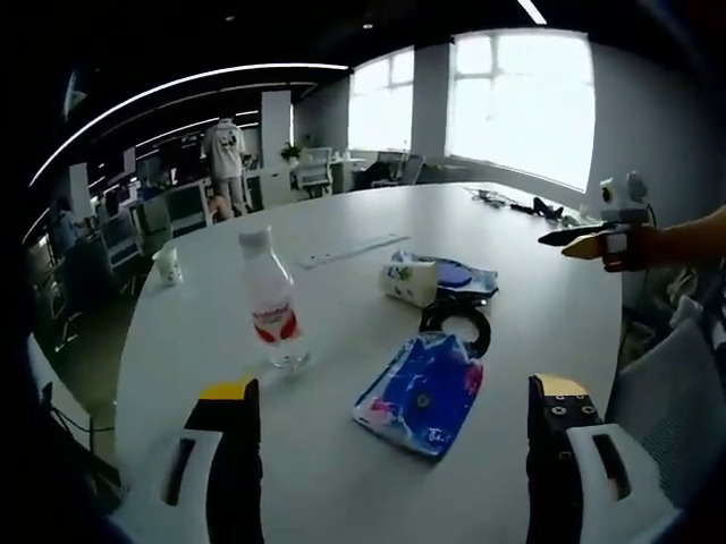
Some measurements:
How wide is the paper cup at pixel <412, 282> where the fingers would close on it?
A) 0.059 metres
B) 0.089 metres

A)

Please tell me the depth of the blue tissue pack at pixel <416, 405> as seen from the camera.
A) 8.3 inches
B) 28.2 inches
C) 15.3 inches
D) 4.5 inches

A)

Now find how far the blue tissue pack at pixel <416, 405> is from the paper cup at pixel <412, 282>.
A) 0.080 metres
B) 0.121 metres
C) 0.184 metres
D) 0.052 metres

C)

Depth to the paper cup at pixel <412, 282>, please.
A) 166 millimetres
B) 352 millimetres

B)

